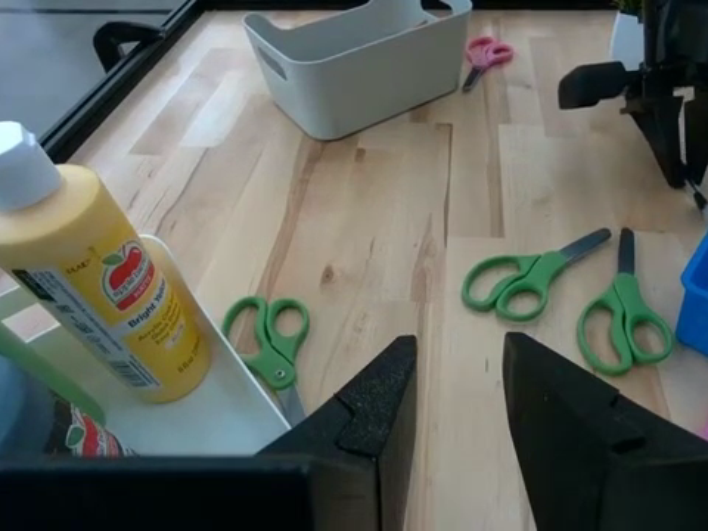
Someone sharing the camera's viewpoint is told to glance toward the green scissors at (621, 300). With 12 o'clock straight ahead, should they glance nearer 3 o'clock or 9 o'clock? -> 3 o'clock
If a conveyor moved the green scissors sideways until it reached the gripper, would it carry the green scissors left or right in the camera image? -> left
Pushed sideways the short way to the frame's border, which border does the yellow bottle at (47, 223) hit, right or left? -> left
